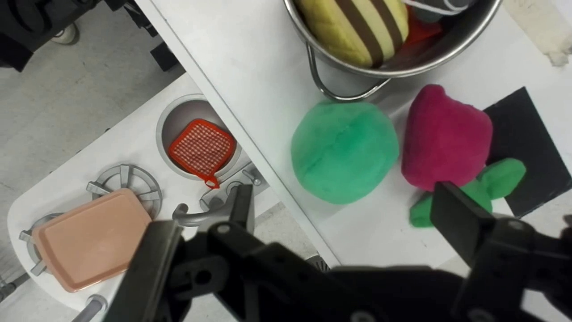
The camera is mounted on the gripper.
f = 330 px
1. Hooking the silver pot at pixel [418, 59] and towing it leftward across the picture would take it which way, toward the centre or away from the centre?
toward the centre
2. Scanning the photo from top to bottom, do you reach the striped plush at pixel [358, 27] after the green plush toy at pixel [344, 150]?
no
